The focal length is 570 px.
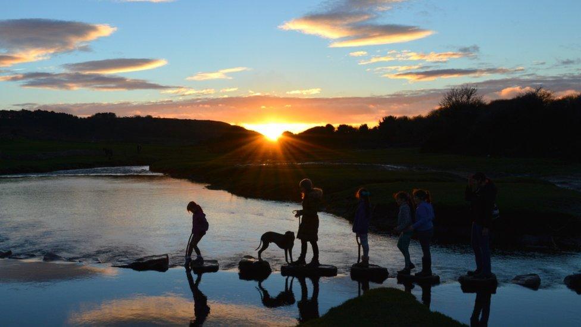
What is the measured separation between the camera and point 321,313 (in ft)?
45.0

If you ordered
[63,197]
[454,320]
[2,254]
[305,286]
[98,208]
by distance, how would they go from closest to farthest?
[454,320] → [305,286] → [2,254] → [98,208] → [63,197]

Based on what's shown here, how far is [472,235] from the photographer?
56.2 feet

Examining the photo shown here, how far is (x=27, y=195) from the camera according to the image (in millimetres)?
46469

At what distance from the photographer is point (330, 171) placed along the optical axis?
5769cm

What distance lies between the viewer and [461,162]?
224ft

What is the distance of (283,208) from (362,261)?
19821mm

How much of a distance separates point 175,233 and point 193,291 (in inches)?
447

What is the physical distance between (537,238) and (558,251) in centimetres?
269

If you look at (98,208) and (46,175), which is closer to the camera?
(98,208)

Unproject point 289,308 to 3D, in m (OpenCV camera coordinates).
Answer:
(-0.02, 3.62, 14.29)

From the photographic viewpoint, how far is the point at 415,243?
24516mm

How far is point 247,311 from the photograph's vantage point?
1395 cm

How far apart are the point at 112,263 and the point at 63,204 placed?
2230cm

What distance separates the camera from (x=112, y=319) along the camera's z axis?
43.5ft

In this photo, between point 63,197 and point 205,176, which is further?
point 205,176

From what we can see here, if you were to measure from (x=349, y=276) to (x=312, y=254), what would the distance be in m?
4.03

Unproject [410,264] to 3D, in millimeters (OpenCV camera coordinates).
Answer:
(3708, 3128, 17672)

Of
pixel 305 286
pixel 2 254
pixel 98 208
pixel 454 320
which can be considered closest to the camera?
pixel 454 320

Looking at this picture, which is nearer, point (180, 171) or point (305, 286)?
point (305, 286)

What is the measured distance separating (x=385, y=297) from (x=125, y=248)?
517 inches

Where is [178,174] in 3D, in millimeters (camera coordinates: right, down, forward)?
(-14558, 1398, 74562)

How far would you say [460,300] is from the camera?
15.0 meters
